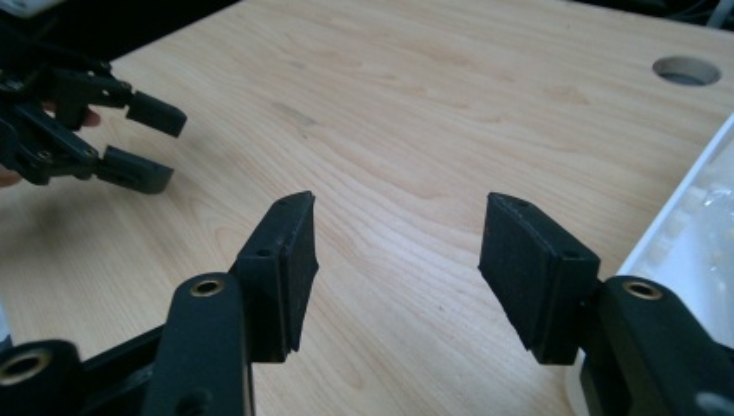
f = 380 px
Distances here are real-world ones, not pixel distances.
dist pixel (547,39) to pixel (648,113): 137 millimetres.
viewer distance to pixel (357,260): 243 millimetres.
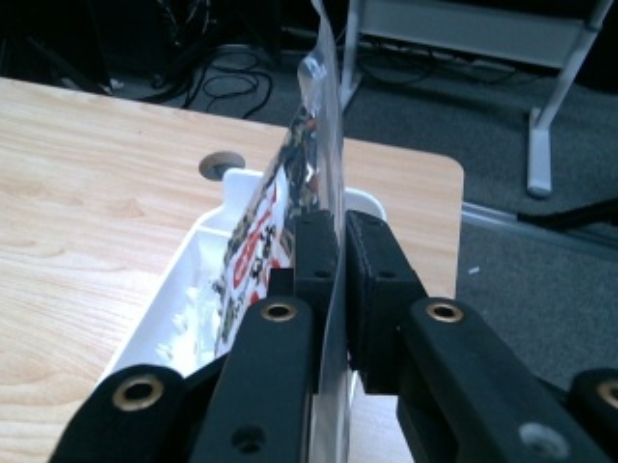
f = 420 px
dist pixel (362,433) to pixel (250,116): 1413 millimetres.
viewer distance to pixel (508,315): 1028 millimetres.
